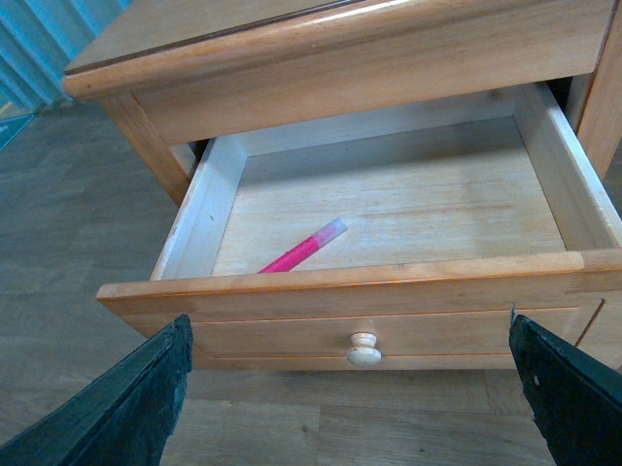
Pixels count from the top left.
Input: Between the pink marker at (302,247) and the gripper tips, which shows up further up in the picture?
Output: The pink marker at (302,247).
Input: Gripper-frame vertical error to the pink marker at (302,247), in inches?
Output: Down 5.3 inches.
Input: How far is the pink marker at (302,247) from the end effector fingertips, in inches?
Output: 11.6 inches.
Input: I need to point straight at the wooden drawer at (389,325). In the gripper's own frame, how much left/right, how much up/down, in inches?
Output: Right 1.8 inches, then down 4.7 inches.
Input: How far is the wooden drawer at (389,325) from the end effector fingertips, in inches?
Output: 7.1 inches.
